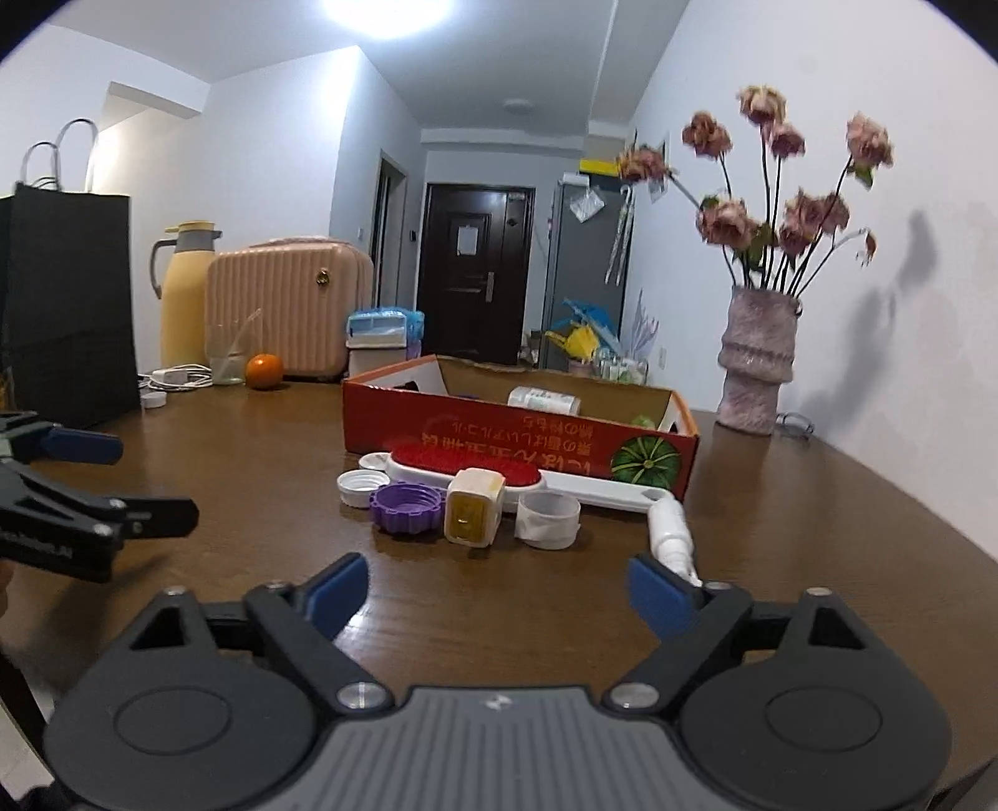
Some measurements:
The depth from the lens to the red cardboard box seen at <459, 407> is 40.1cm.
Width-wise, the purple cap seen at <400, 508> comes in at 4.9cm.
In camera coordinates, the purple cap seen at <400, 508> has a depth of 31.2cm.
